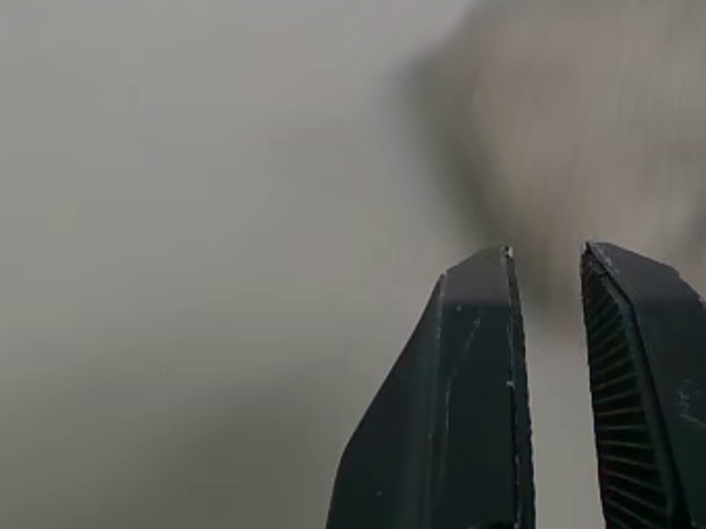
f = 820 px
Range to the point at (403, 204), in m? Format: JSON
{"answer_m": 0.21}
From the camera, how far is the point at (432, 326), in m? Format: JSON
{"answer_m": 0.08}
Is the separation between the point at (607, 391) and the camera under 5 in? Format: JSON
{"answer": true}
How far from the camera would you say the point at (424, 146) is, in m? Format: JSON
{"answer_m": 0.23}
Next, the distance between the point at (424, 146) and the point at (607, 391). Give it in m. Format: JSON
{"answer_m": 0.16}
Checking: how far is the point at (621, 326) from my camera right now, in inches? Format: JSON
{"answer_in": 3}
